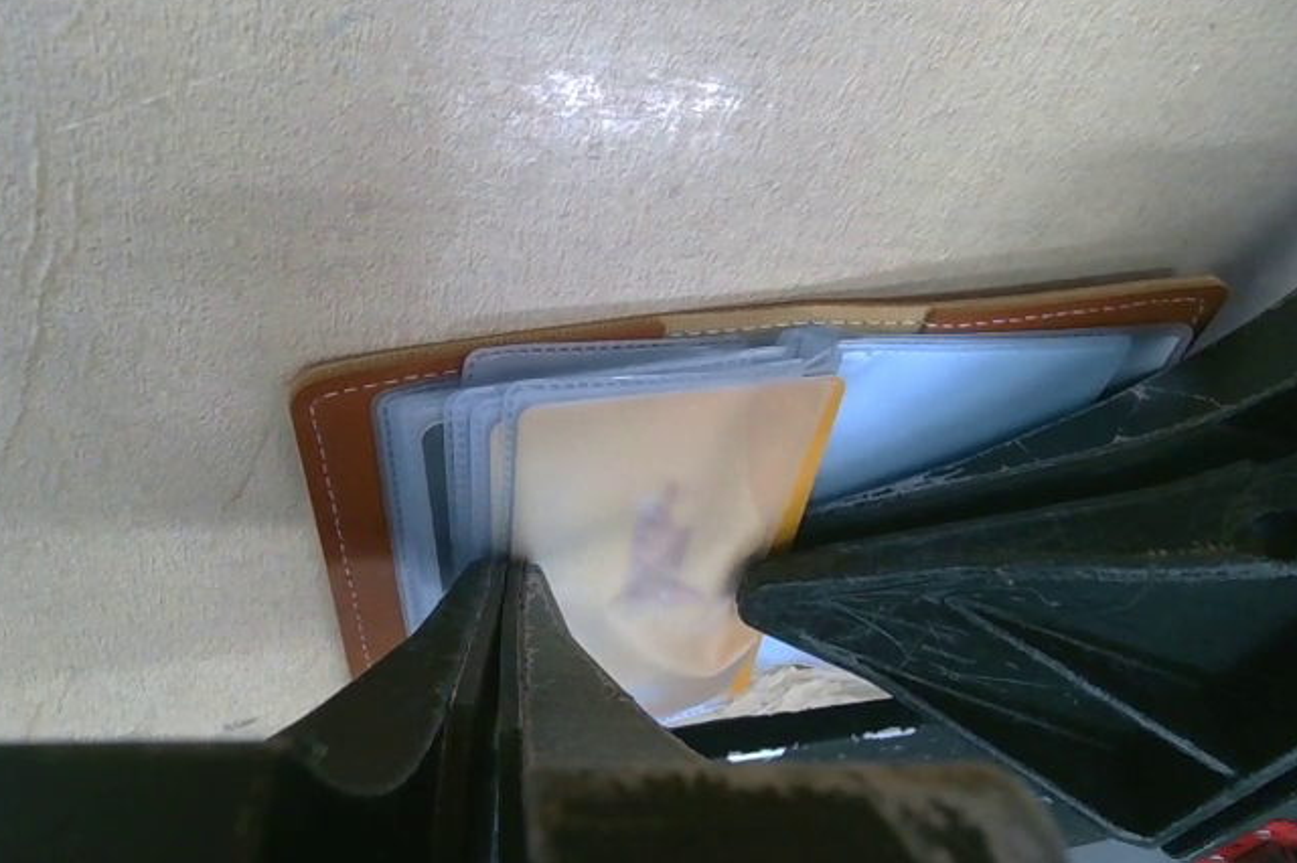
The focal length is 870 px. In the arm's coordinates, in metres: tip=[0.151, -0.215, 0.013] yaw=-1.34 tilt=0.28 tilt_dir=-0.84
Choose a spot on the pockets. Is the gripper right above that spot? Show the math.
Pockets: pixel (440, 477)
Where the gripper would land: (490, 520)
Offset right in the image ≈ -0.009 m
Offset up in the image ≈ 0.023 m
Image right, in the arm's axes = (cos(yaw), sin(yaw)) = (cos(-1.34), sin(-1.34)) = (0.229, -0.973)
Image up, in the arm's axes = (-sin(yaw), cos(yaw)) = (0.973, 0.229)
Move = offset right × image right + offset up × image up = -0.009 × (0.229, -0.973) + 0.023 × (0.973, 0.229) = (0.020, 0.014) m
Target = tip + move = (0.151, -0.215) + (0.020, 0.014) = (0.171, -0.201) m
Distance to move = √(0.020² + 0.014²) = 0.024 m
Lined up (within 0.02 m)? 0.024 ≥ 0.02, so no
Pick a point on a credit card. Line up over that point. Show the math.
Credit card: pixel (653, 517)
Where the gripper would land: (490, 520)
Offset right in the image ≈ 0.025 m
Offset up in the image ≈ 0.007 m
Image right, in the arm's axes = (cos(yaw), sin(yaw)) = (cos(-1.34), sin(-1.34)) = (0.229, -0.973)
Image up, in the arm's axes = (-sin(yaw), cos(yaw)) = (0.973, 0.229)
Move = offset right × image right + offset up × image up = 0.025 × (0.229, -0.973) + 0.007 × (0.973, 0.229) = (0.013, -0.023) m
Target = tip + move = (0.151, -0.215) + (0.013, -0.023) = (0.164, -0.238) m
Distance to move = √(0.013² + (-0.023)²) = 0.026 m
Lined up to begin with (within 0.02 m)? 0.026 ≥ 0.02, so no
